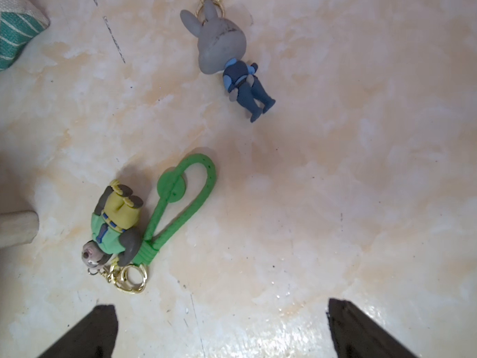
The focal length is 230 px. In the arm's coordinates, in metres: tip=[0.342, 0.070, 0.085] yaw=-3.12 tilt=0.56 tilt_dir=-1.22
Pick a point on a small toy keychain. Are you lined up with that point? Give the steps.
Small toy keychain: pixel (222, 39)
Spot straight below the gripper: (243, 272)
Gap right in the picture ≈ -0.008 m
Gap up in the picture ≈ 0.138 m
Picture right, in the arm's axes = (cos(yaw), sin(yaw)) = (cos(-3.12), sin(-3.12)) = (-1.000, -0.022)
Picture up, in the arm's axes = (-sin(yaw), cos(yaw)) = (0.022, -1.000)
Move = gap right × picture right + gap up × picture up = -0.008 × (-1.000, -0.022) + 0.138 × (0.022, -1.000) = (0.011, -0.138) m
Target = tip + move = (0.342, 0.070) + (0.011, -0.138) = (0.353, -0.068) m
Distance to move = √(0.011² + (-0.138)²) = 0.138 m
Lined up (within 0.02 m)? 0.138 ≥ 0.02, so no
